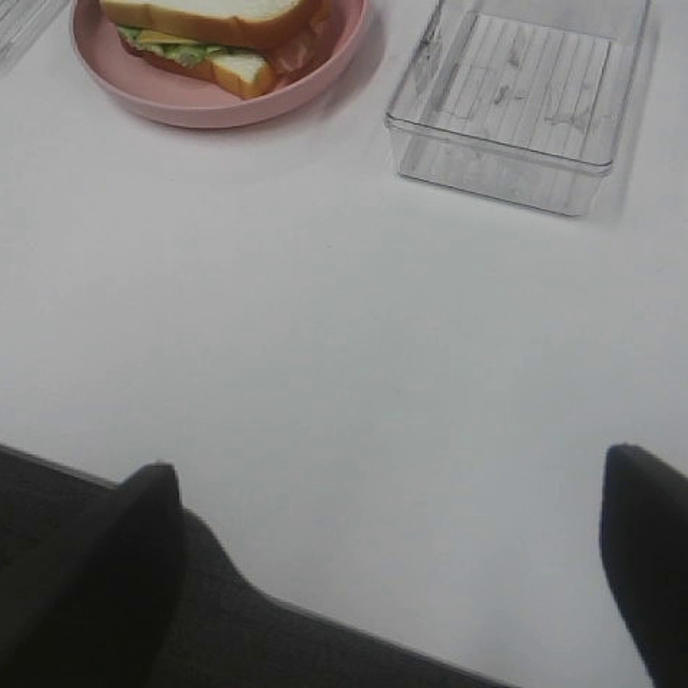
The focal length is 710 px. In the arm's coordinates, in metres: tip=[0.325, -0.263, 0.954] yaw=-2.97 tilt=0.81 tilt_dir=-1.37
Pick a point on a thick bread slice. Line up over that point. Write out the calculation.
Thick bread slice: pixel (227, 22)
Going straight down, the gripper lands at: (382, 601)
Offset right in the image: about -0.095 m
Offset up in the image: about 0.339 m
Image right, in the arm's axes = (cos(yaw), sin(yaw)) = (cos(-2.97), sin(-2.97)) = (-0.985, -0.171)
Image up, in the arm's axes = (-sin(yaw), cos(yaw)) = (0.171, -0.985)
Move = offset right * image right + offset up * image up = -0.095 * (-0.985, -0.171) + 0.339 * (0.171, -0.985) = (0.152, -0.318) m
New position = tip + move = (0.325, -0.263) + (0.152, -0.318) = (0.477, -0.581) m
Length of the move = sqrt(0.152^2 + (-0.318)^2) = 0.352 m
Lined up to begin with (within 0.02 m)? 0.352 >= 0.02, so no
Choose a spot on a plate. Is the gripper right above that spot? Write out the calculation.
Plate: pixel (162, 96)
Going straight down, the gripper lands at: (382, 601)
Offset right in the image: about -0.146 m
Offset up in the image: about 0.321 m
Image right, in the arm's axes = (cos(yaw), sin(yaw)) = (cos(-2.97), sin(-2.97)) = (-0.985, -0.171)
Image up, in the arm's axes = (-sin(yaw), cos(yaw)) = (0.171, -0.985)
Move = offset right * image right + offset up * image up = -0.146 * (-0.985, -0.171) + 0.321 * (0.171, -0.985) = (0.199, -0.291) m
New position = tip + move = (0.325, -0.263) + (0.199, -0.291) = (0.524, -0.554) m
Length of the move = sqrt(0.199^2 + (-0.291)^2) = 0.353 m
Lined up (within 0.02 m)? 0.353 >= 0.02, so no
